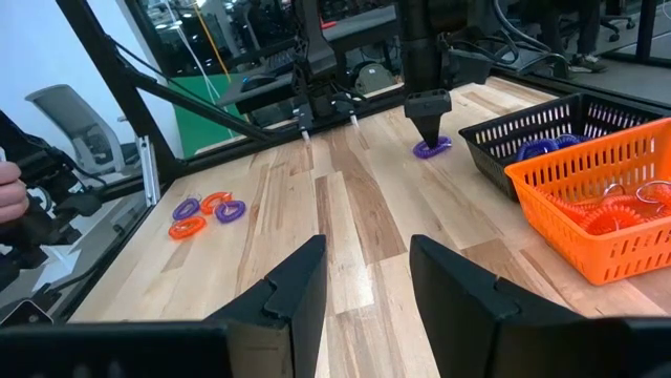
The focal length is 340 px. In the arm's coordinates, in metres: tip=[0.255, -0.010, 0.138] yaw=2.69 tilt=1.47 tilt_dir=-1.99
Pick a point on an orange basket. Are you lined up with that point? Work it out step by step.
Orange basket: pixel (625, 158)
Spot straight below the gripper: below the picture
Gap right in the picture: about 0.220 m
Gap up in the picture: about 0.197 m
Picture right, in the arm's axes = (cos(yaw), sin(yaw)) = (cos(2.69), sin(2.69)) = (-0.900, 0.436)
Picture up, in the arm's axes = (-sin(yaw), cos(yaw)) = (-0.436, -0.900)
Move = gap right * picture right + gap up * picture up = 0.220 * (-0.900, 0.436) + 0.197 * (-0.436, -0.900) = (-0.284, -0.081) m
Goal = tip + move = (0.255, -0.010) + (-0.284, -0.081) = (-0.029, -0.091) m
Distance to move = sqrt((-0.284)^2 + (-0.081)^2) = 0.295 m
Lined up (within 0.02 m)? 0.295 >= 0.02, so no
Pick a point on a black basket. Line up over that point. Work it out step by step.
Black basket: pixel (581, 114)
Spot straight below the gripper: below the picture
Gap right in the picture: about 0.247 m
Gap up in the picture: about 0.306 m
Picture right, in the arm's axes = (cos(yaw), sin(yaw)) = (cos(2.69), sin(2.69)) = (-0.900, 0.436)
Picture up, in the arm's axes = (-sin(yaw), cos(yaw)) = (-0.436, -0.900)
Move = gap right * picture right + gap up * picture up = 0.247 * (-0.900, 0.436) + 0.306 * (-0.436, -0.900) = (-0.356, -0.168) m
Goal = tip + move = (0.255, -0.010) + (-0.356, -0.168) = (-0.101, -0.178) m
Distance to move = sqrt((-0.356)^2 + (-0.168)^2) = 0.394 m
Already lined up (within 0.02 m)? 0.394 >= 0.02, so no
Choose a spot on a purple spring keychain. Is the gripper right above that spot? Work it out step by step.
Purple spring keychain: pixel (226, 216)
Spot straight below the gripper: below the picture
Gap right in the picture: about -0.230 m
Gap up in the picture: about 0.341 m
Picture right, in the arm's axes = (cos(yaw), sin(yaw)) = (cos(2.69), sin(2.69)) = (-0.900, 0.436)
Picture up, in the arm's axes = (-sin(yaw), cos(yaw)) = (-0.436, -0.900)
Move = gap right * picture right + gap up * picture up = -0.230 * (-0.900, 0.436) + 0.341 * (-0.436, -0.900) = (0.058, -0.407) m
Goal = tip + move = (0.255, -0.010) + (0.058, -0.407) = (0.313, -0.417) m
Distance to move = sqrt(0.058^2 + (-0.407)^2) = 0.411 m
Lined up (within 0.02 m)? 0.411 >= 0.02, so no
